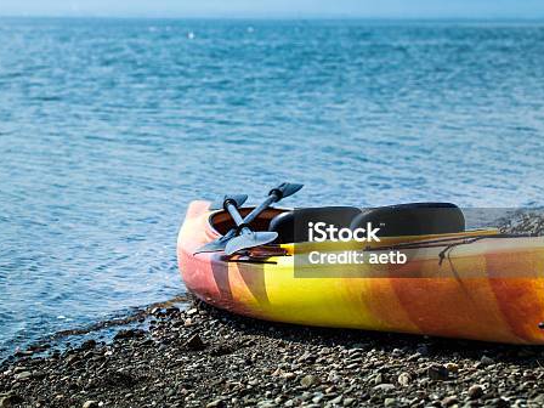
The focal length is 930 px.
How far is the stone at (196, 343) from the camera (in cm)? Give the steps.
Edges: (185, 348), (200, 337)
True size ≈ 15.1 cm
Size in the image = sqrt((200 - 185)^2 + (348 - 337)^2) = 19 px
Distance from the camera = focal length * true size / size in the image = 930 * 15.1 / 19 = 739.1 cm
